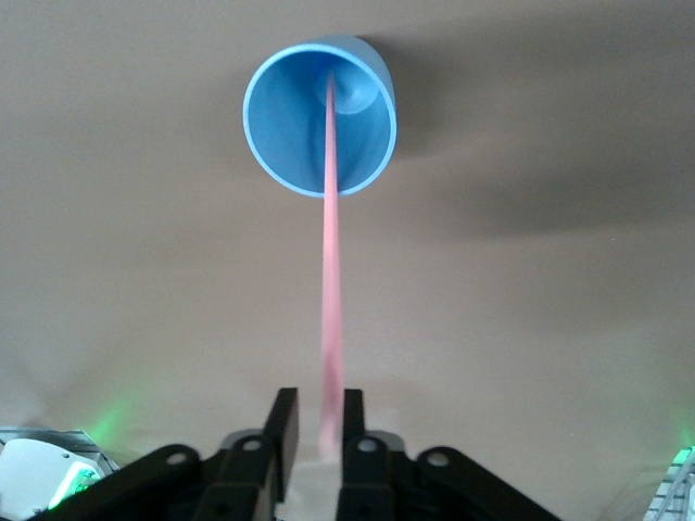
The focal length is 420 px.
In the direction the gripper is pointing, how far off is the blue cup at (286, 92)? 10.5 centimetres
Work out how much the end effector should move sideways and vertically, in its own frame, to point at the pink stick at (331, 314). right 0.3 centimetres, then up 3.5 centimetres
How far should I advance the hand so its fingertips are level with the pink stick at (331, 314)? 2.0 centimetres
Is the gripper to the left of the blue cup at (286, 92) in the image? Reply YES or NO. NO
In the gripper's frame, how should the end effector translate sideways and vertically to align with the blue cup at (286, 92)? left 2.6 centimetres, then up 15.0 centimetres
